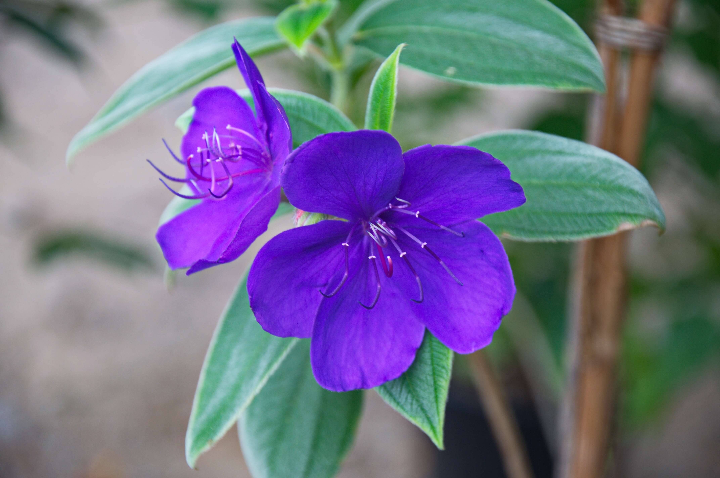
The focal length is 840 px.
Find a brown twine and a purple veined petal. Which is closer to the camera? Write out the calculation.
Brown twine: pixel (630, 33), depth ≈ 23.6 cm
Purple veined petal: pixel (363, 330), depth ≈ 21.0 cm
Compare the depths: 21.0 < 23.6
Closer: purple veined petal
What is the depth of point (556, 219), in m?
0.222
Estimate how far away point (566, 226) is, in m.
0.219
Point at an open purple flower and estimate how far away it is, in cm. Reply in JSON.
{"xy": [386, 255], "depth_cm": 21.9}
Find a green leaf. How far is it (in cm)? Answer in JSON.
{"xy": [176, 75], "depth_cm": 25.5}
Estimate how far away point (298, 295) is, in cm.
20.8
